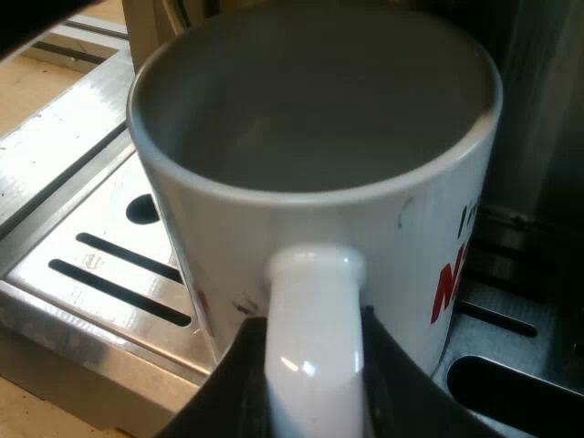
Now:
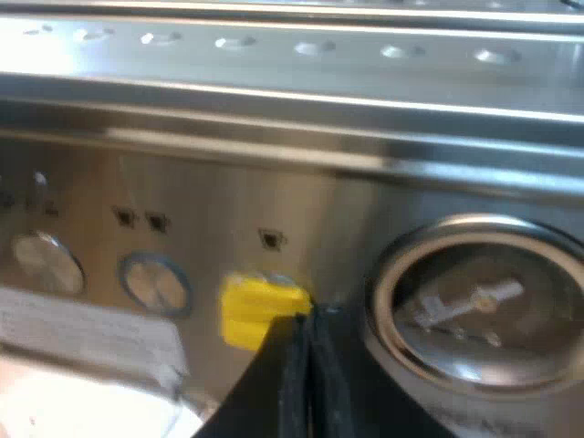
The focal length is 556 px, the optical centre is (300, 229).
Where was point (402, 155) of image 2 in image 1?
out of view
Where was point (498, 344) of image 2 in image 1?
out of view
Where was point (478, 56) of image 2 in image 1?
out of view
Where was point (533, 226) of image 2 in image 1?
out of view
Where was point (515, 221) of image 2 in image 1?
out of view
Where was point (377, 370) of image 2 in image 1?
on the gripper
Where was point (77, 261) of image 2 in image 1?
out of view
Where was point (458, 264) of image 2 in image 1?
out of view
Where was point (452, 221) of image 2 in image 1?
out of view
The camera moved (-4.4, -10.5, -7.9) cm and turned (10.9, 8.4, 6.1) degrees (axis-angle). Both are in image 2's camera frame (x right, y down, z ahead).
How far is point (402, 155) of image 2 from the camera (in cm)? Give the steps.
Same point in image 1: out of view, so can't triangulate
Estimated depth ≈ 9.6 cm
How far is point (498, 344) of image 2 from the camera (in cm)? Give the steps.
Same point in image 1: out of view, so can't triangulate
Estimated depth ≈ 11.3 cm
